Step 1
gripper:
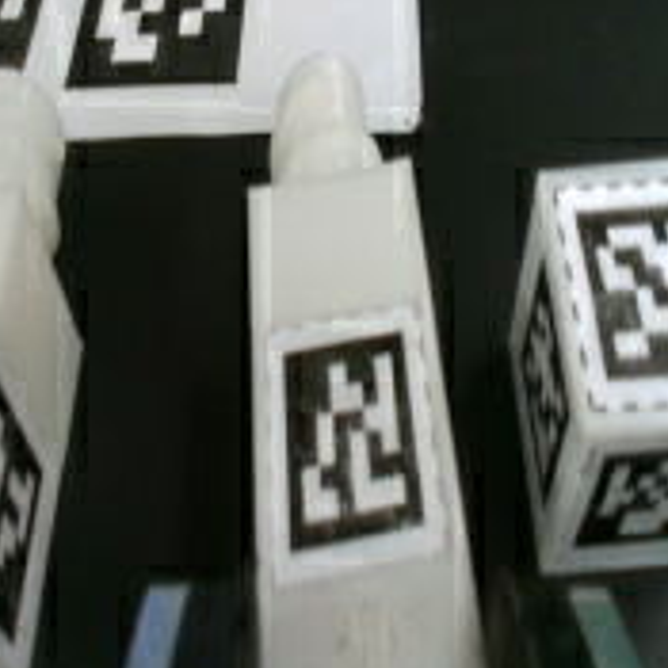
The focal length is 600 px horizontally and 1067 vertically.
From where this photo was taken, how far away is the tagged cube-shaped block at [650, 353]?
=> 4 inches
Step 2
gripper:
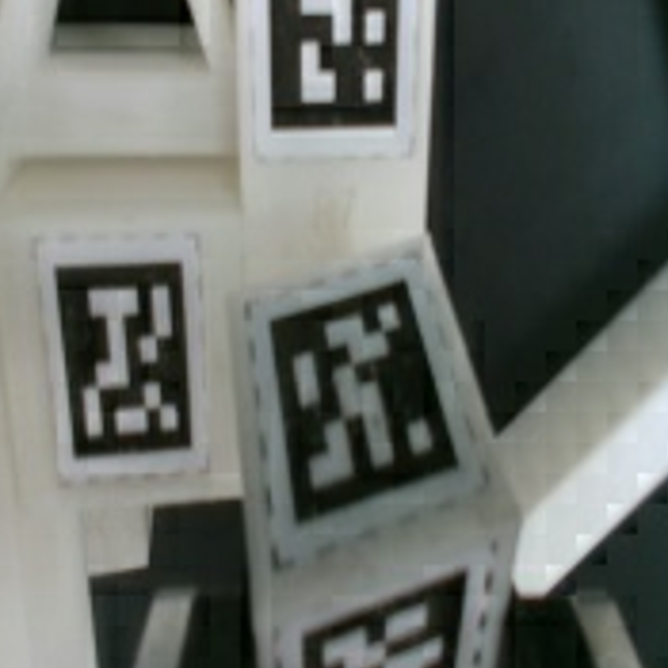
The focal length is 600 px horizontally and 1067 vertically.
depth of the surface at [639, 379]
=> 8 inches
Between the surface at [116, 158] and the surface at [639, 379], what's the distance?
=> 6 inches
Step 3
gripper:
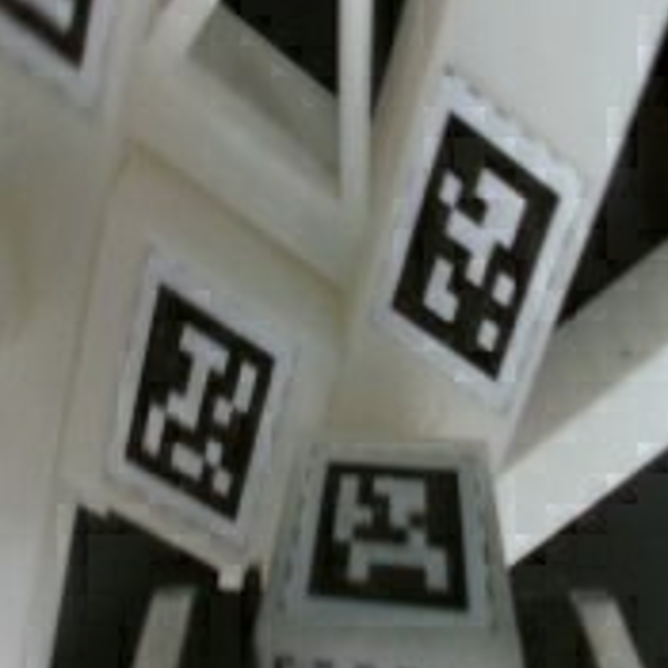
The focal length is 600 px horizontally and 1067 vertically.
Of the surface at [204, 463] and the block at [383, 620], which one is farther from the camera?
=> the surface at [204, 463]
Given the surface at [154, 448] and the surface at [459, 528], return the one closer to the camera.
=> the surface at [459, 528]
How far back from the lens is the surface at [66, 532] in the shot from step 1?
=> 5 inches
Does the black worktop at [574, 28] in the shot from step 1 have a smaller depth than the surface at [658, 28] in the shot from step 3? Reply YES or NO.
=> NO
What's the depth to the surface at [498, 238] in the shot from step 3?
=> 4 inches
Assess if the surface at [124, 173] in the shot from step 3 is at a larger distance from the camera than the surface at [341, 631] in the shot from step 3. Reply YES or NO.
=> YES
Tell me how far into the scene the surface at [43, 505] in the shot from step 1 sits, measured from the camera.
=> 5 inches
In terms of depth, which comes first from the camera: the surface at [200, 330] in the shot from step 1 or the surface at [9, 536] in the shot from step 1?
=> the surface at [9, 536] in the shot from step 1
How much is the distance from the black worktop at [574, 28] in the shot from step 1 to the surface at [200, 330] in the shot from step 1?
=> 4 inches
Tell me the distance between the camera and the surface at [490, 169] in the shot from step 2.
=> 8 inches
